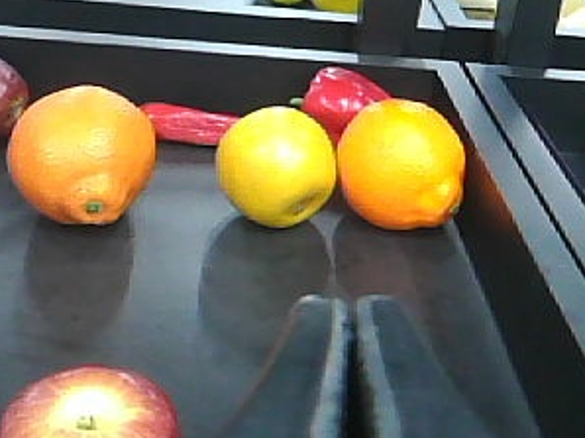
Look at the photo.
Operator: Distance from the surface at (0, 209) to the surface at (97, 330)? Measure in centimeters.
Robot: Roughly 15.9 centimeters
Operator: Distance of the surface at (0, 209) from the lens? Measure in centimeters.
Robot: Roughly 69.0 centimeters
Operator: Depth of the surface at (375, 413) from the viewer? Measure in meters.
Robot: Roughly 0.091 meters
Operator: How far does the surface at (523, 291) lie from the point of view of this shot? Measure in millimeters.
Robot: Roughly 574 millimeters
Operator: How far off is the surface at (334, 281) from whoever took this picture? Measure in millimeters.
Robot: Roughly 645 millimeters
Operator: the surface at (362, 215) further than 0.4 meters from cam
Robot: Yes
